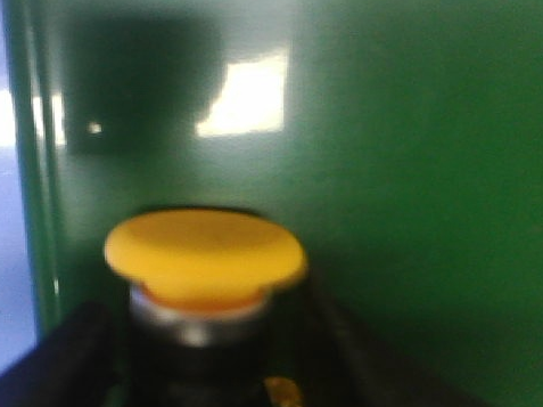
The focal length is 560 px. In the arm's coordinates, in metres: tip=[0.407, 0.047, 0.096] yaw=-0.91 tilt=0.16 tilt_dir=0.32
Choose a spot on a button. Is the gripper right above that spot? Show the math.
Button: at (204, 257)
Spot straight below the gripper: (202, 368)
Error right in the image: about -0.001 m
Error up in the image: about 0.028 m
Image right, in the arm's axes = (cos(yaw), sin(yaw)) = (cos(-0.91), sin(-0.91)) = (0.614, -0.790)
Image up, in the arm's axes = (-sin(yaw), cos(yaw)) = (0.790, 0.614)
Move = error right * image right + error up * image up = -0.001 * (0.614, -0.790) + 0.028 * (0.790, 0.614) = (0.022, 0.018) m
Target = tip + move = (0.407, 0.047) + (0.022, 0.018) = (0.429, 0.065) m
Distance to move = sqrt(0.022^2 + 0.018^2) = 0.028 m
Lined up (within 0.02 m)? 0.028 >= 0.02, so no
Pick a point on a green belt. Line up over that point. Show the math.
Green belt: at (386, 185)
Spot straight below the gripper: (202, 368)
Error right in the image: about 0.039 m
Error up in the image: about 0.038 m
Image right, in the arm's axes = (cos(yaw), sin(yaw)) = (cos(-0.91), sin(-0.91)) = (0.614, -0.790)
Image up, in the arm's axes = (-sin(yaw), cos(yaw)) = (0.790, 0.614)
Move = error right * image right + error up * image up = 0.039 * (0.614, -0.790) + 0.038 * (0.790, 0.614) = (0.054, -0.007) m
Target = tip + move = (0.407, 0.047) + (0.054, -0.007) = (0.461, 0.040) m
Distance to move = sqrt(0.054^2 + (-0.007)^2) = 0.054 m
Lined up to begin with (within 0.02 m)? 0.054 >= 0.02, so no
